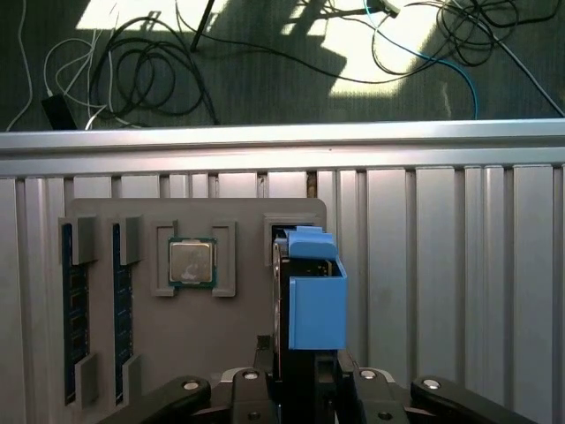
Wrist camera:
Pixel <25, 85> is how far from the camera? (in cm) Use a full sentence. The distance from the camera to pixel <25, 85> is 113.3cm.
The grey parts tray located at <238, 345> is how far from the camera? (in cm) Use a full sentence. The distance from the camera to the grey parts tray located at <238, 345> is 27.8cm.
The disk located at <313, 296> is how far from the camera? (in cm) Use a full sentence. The distance from the camera to the disk located at <313, 296> is 12.1cm.
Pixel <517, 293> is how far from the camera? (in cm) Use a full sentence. The distance from the camera to pixel <517, 293> is 28.3cm.
